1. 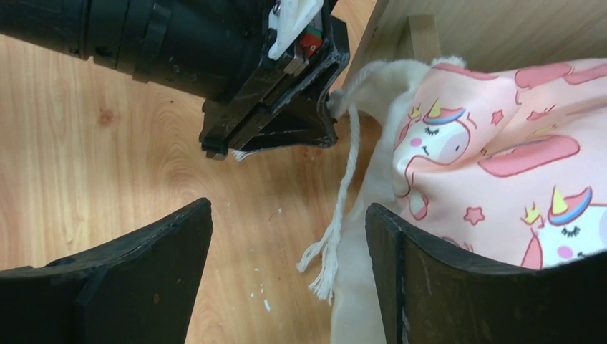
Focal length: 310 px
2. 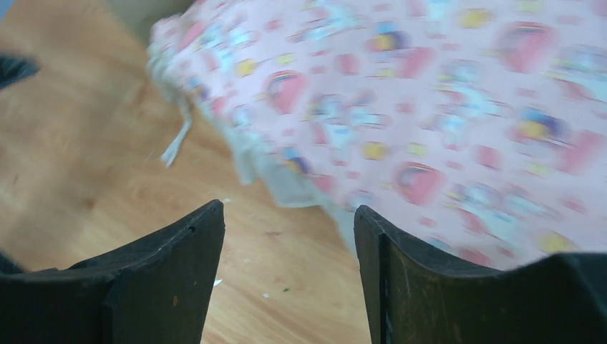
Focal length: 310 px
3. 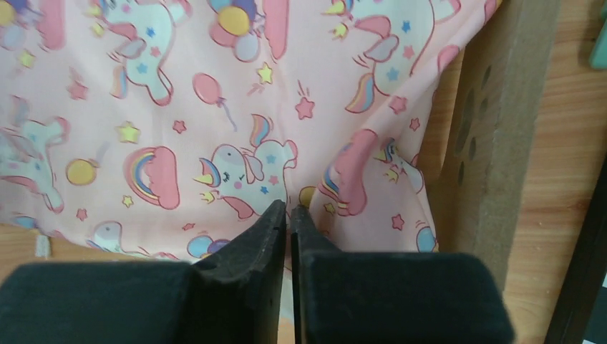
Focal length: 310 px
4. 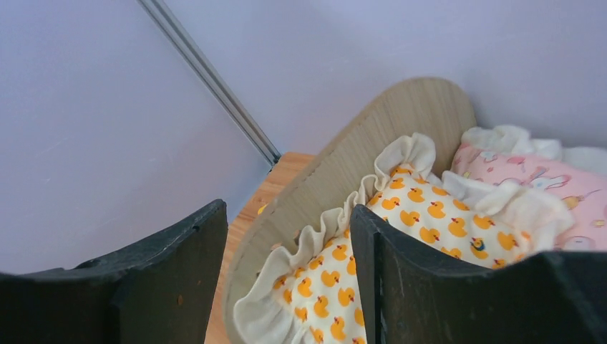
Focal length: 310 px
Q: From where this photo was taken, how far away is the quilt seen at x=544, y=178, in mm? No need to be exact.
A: Roughly 256 millimetres.
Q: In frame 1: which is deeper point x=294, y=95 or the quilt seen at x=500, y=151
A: point x=294, y=95
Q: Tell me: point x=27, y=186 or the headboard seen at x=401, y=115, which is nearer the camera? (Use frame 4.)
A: Pretty sure it's the headboard seen at x=401, y=115.
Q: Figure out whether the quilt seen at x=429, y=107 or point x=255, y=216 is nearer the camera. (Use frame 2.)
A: Looks like the quilt seen at x=429, y=107.
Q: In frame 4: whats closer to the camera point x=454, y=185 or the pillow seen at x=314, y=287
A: It looks like the pillow seen at x=314, y=287 is nearer.
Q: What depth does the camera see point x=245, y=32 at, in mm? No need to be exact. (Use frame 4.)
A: About 518 millimetres from the camera.
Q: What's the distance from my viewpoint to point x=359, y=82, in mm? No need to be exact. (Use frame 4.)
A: That's 463 millimetres.
